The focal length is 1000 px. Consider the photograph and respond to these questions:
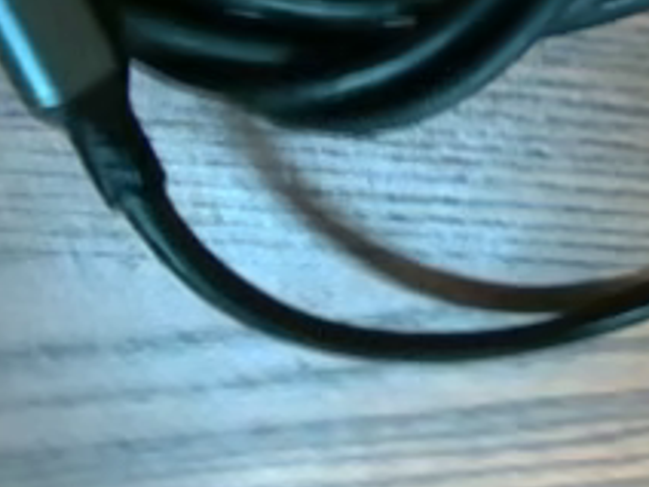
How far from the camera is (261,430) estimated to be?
0.168 m

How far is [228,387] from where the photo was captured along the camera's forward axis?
0.532 ft

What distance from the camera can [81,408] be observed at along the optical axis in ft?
0.543

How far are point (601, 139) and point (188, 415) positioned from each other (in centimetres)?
7.9

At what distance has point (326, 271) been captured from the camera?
0.148 metres

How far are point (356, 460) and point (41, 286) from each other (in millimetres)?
58

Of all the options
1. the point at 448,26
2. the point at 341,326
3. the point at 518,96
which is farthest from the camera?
the point at 341,326

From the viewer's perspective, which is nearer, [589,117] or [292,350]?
[589,117]

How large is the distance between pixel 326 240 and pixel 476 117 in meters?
0.029

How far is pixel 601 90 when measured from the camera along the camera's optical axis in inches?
5.09

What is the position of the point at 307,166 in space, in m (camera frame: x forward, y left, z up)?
(0.138, 0.002, 0.010)

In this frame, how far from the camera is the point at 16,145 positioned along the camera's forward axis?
0.138 m

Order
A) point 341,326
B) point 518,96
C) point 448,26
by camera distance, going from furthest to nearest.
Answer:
point 341,326, point 518,96, point 448,26

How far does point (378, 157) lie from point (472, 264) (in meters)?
0.023

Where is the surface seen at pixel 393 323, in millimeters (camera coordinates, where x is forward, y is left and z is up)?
(154, -11, -12)

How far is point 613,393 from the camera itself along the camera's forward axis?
0.162m

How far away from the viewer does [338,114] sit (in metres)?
0.117

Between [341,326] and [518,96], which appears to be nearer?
[518,96]

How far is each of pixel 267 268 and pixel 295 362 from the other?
1.9cm

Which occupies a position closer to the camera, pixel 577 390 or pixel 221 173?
pixel 221 173

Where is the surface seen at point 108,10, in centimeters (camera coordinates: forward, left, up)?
(10.3, 2.0, 2.3)

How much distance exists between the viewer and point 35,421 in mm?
167

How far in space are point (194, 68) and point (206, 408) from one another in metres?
0.067
